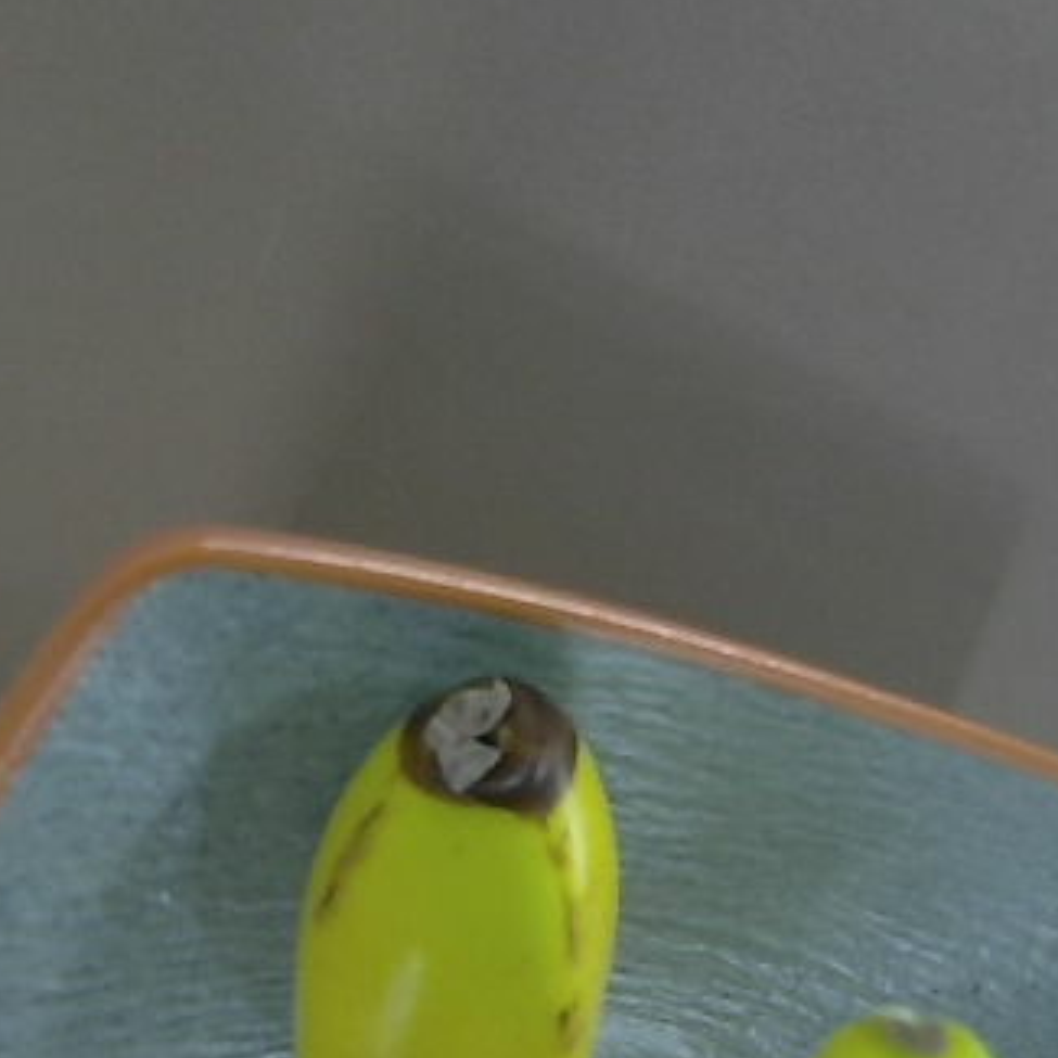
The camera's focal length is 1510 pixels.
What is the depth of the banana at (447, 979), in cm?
16.1
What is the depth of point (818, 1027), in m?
0.246
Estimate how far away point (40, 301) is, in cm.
18.9
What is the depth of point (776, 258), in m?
0.235
